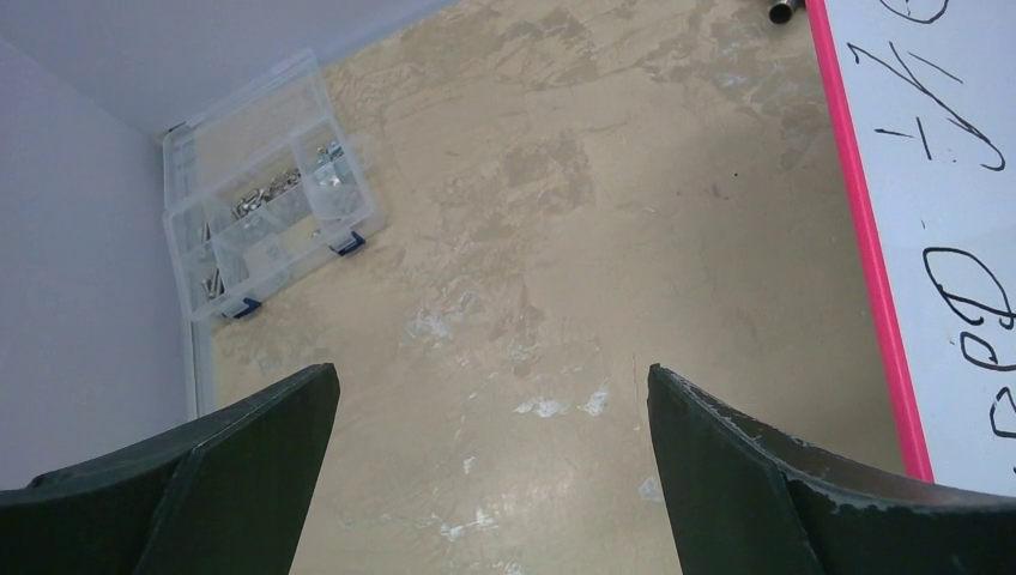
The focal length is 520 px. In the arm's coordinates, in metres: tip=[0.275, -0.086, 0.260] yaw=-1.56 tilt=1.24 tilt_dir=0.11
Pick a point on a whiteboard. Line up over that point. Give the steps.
Whiteboard: pixel (921, 53)
Going straight down, the gripper lands at: (596, 451)
Error right in the picture ≈ 0.192 m
Error up in the picture ≈ 0.175 m
Picture right, in the arm's axes = (cos(yaw), sin(yaw)) = (cos(-1.56), sin(-1.56)) = (0.011, -1.000)
Picture up, in the arm's axes = (-sin(yaw), cos(yaw)) = (1.000, 0.011)
Move = error right × picture right + error up × picture up = 0.192 × (0.011, -1.000) + 0.175 × (1.000, 0.011) = (0.177, -0.190) m
New position = tip + move = (0.275, -0.086) + (0.177, -0.190) = (0.452, -0.276) m
Distance to move = √(0.177² + (-0.190)²) = 0.260 m
Lined up before moving (within 0.02 m)? 0.260 ≥ 0.02, so no
